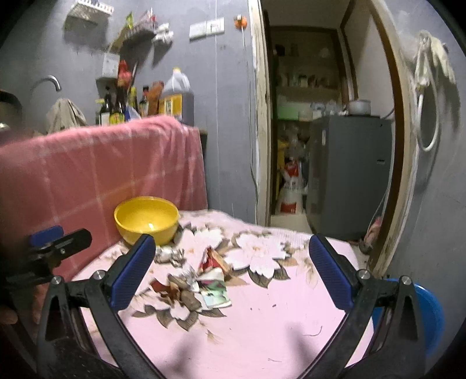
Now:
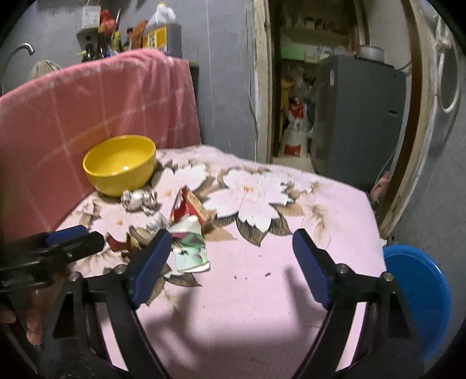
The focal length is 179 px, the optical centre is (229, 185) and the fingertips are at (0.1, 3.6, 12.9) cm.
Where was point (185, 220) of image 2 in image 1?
[211, 271]
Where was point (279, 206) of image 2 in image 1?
[280, 260]
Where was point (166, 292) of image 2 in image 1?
[200, 321]
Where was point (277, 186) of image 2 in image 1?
[277, 245]
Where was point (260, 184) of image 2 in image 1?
[265, 245]
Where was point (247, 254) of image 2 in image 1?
[258, 293]
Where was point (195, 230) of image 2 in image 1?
[220, 278]
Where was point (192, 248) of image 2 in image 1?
[216, 291]
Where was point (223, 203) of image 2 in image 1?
[237, 259]
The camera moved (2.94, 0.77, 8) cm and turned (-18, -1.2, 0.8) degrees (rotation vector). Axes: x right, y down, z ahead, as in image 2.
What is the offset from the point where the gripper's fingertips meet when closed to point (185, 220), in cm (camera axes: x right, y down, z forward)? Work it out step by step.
In image 1: (211, 271)
Lens distortion: small
Corrected for the turn = (211, 271) rotated by (18, 1.2, -0.8) degrees = (217, 209)
Shift in x = 217 − 185 = 32 px
Pixels from centre = 217 − 229 = -12 px
Depth = (focal length × move right − pixels from centre × move ahead) ÷ shift = (179 × 2.94 − (-12) × 8) ÷ 32 = (526.26 − (-96)) ÷ 32 = 622.26 ÷ 32 = 19.4 cm
Right of the camera ≈ -5.0 cm
Down from the camera ≈ 3.9 cm
From the fingertips = (right, down, depth) − fingertips = (-5.0, 3.9, 19.4) − (0.1, 3.6, 12.9) = (-5.1, 0.3, 6.5) cm
Between the fingers? no
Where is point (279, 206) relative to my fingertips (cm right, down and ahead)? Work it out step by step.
In image 1: (280, 260)
Lens distortion: small
Corrected for the turn = (280, 260) rotated by (18, 1.2, -0.8) degrees = (281, 199)
Shift in y = 199 − 206 = -7 px, too small to triangulate
Depth by eye ≈ 20.7 cm
Right of the camera ≈ 6.0 cm
Down from the camera ≈ 2.5 cm
From the fingertips = (right, down, depth) − fingertips = (6.0, 2.5, 20.7) − (0.1, 3.6, 12.9) = (5.9, -1.1, 7.8) cm
Between the fingers? no
